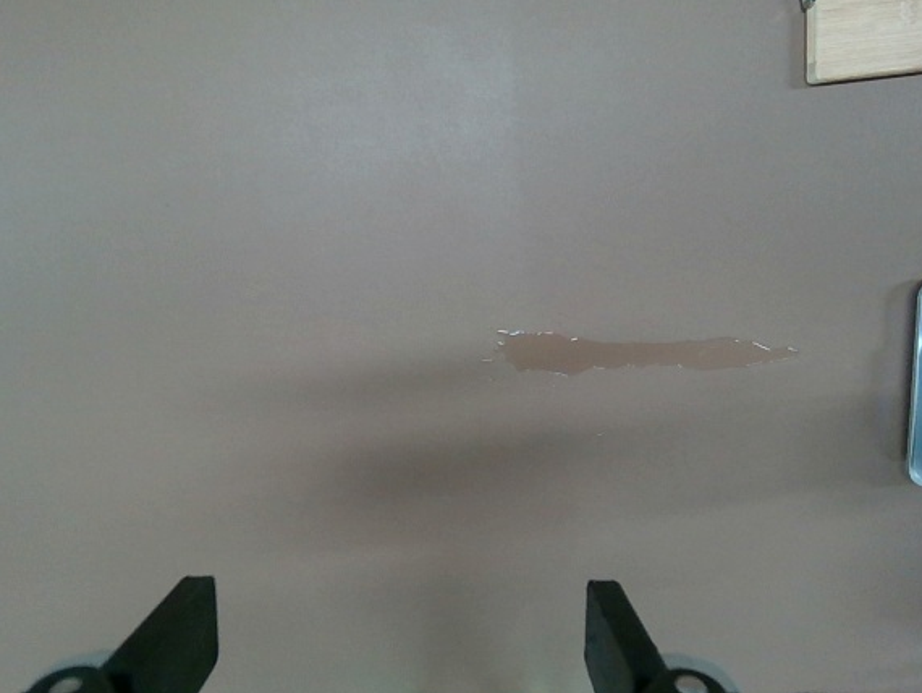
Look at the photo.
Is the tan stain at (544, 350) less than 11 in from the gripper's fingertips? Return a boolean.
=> false
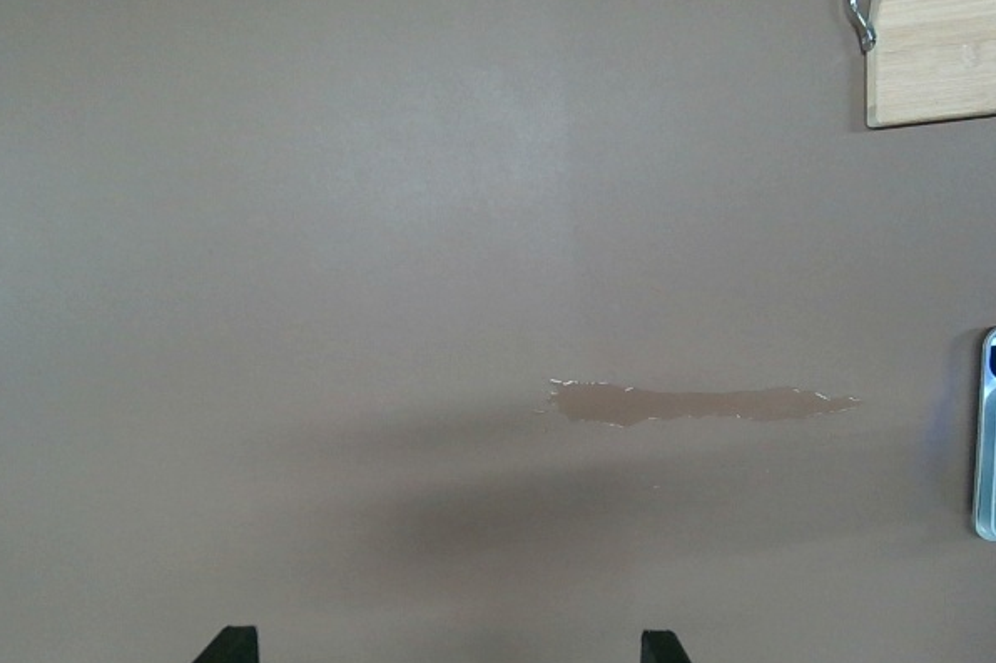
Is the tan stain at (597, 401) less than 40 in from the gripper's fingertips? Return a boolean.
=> true
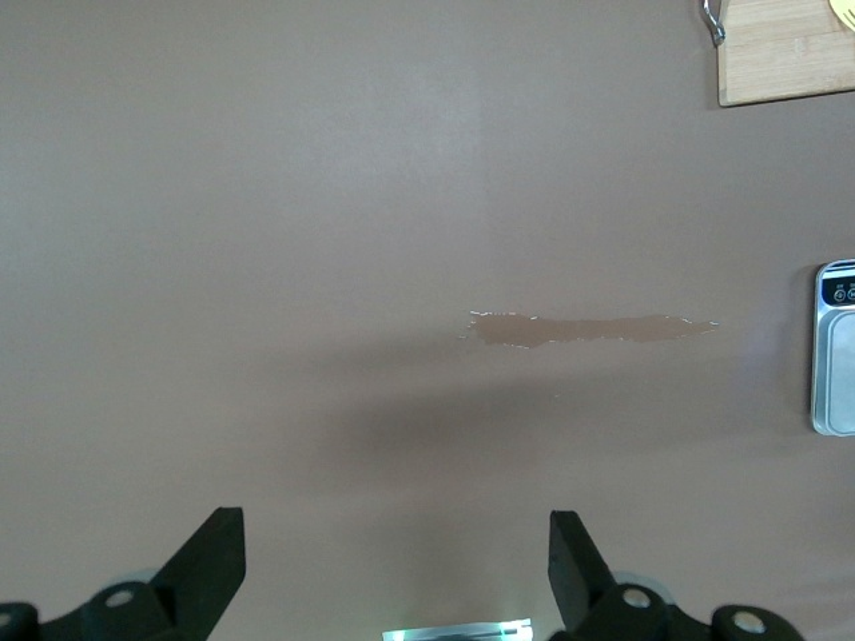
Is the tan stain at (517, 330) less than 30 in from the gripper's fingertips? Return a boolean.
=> true
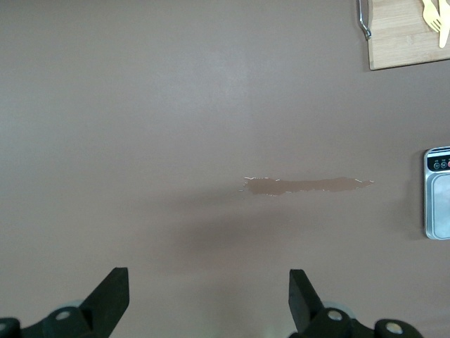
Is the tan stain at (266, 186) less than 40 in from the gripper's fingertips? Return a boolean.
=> true
